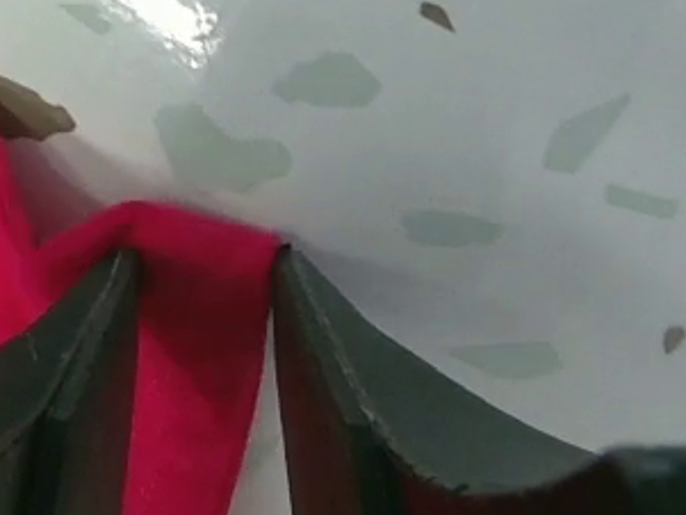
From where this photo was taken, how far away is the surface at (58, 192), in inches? 5.9 inches from the camera.
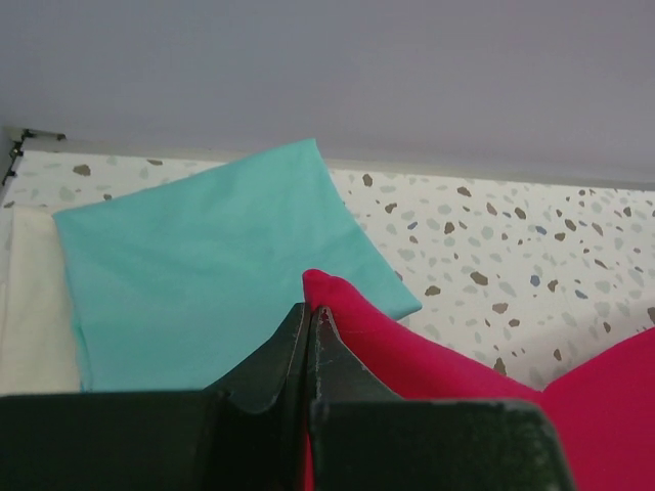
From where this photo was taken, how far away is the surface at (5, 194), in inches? 15.7 inches from the camera.
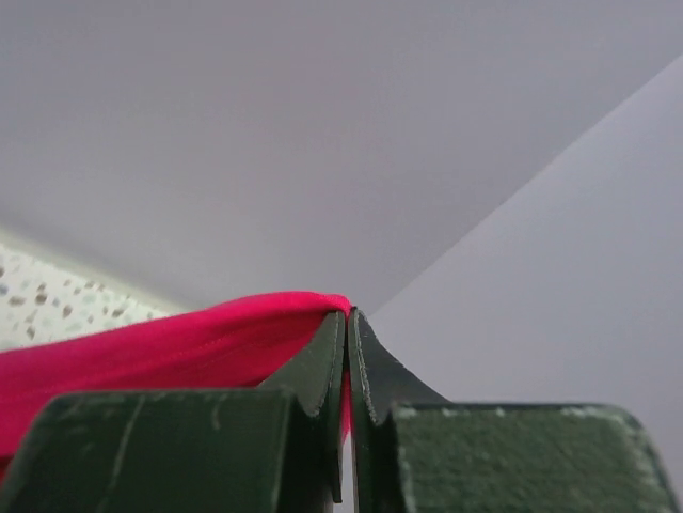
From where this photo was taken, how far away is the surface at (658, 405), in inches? 14.7 inches from the camera.
